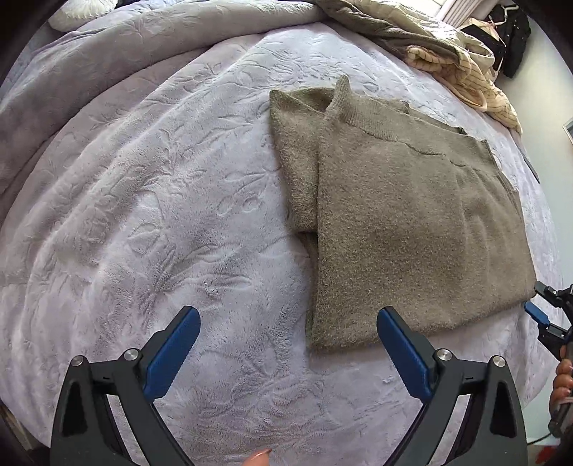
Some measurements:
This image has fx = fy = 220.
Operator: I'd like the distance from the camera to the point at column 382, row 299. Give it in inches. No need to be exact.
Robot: 6 inches
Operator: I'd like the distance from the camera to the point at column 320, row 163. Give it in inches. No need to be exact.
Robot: 7 inches
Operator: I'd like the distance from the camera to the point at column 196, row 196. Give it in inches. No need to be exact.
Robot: 6 inches
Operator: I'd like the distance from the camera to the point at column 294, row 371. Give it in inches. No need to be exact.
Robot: 5 inches
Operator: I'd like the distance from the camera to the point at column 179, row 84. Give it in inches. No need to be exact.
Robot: 8 inches
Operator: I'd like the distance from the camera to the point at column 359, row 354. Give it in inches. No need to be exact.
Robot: 6 inches
